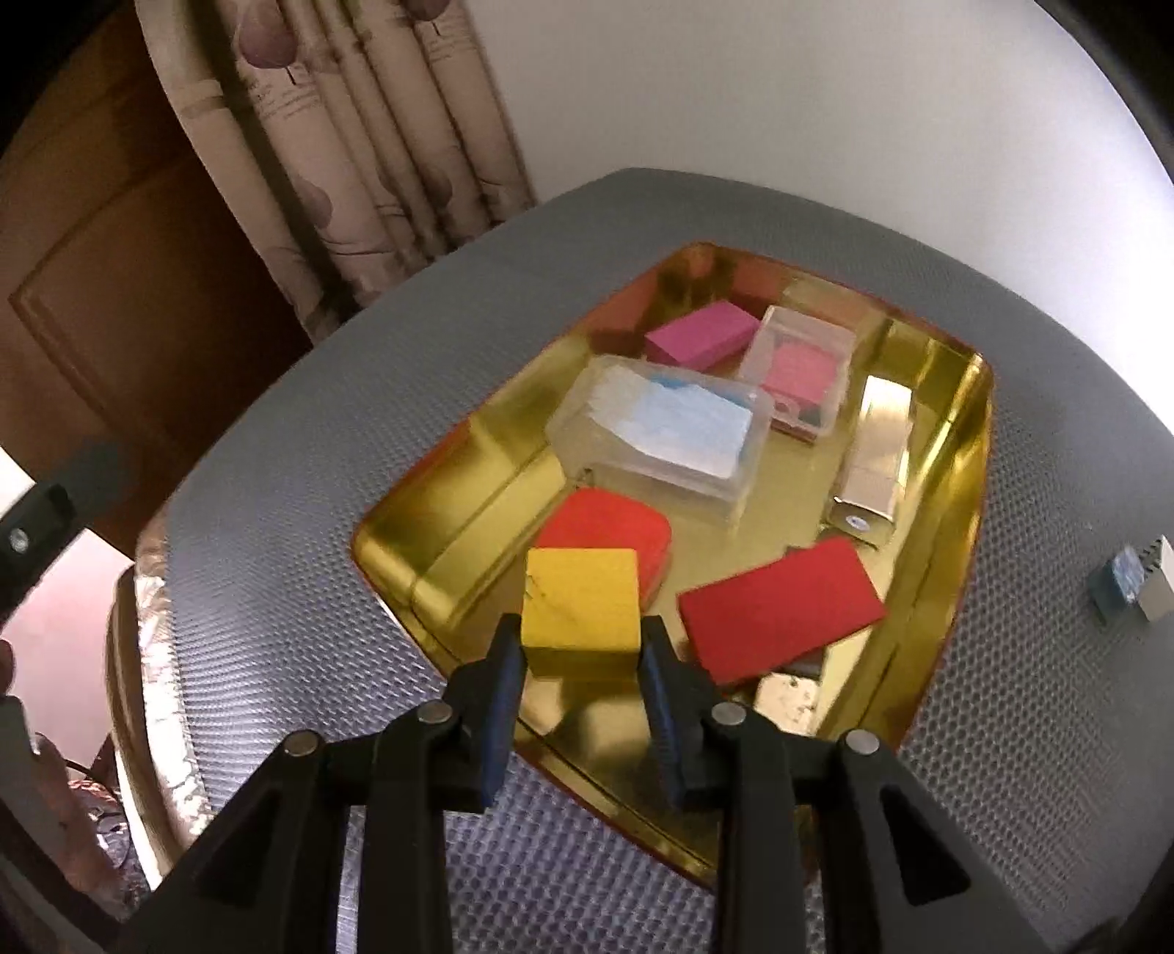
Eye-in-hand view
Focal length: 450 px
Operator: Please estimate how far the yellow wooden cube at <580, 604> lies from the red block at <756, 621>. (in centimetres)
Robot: 6.6 centimetres
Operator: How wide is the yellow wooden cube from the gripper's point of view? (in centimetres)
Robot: 2.9 centimetres
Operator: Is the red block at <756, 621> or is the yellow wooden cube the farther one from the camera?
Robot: the red block
